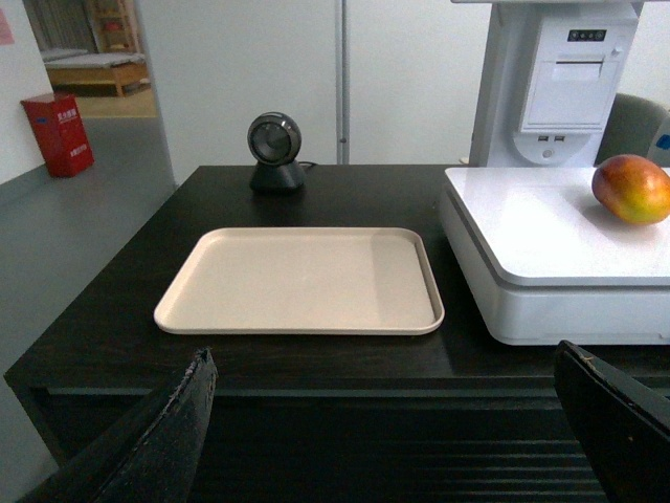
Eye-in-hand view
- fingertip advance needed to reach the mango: 31.3 cm
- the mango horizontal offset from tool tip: Right: 27.5 cm
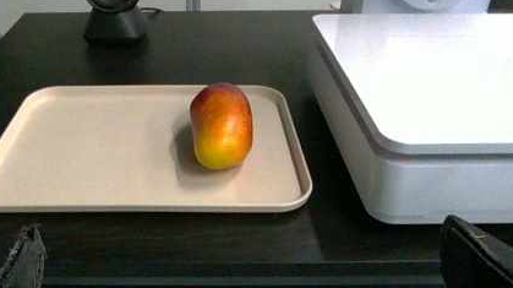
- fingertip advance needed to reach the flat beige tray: 34.1 cm
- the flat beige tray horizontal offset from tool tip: Left: 10.2 cm
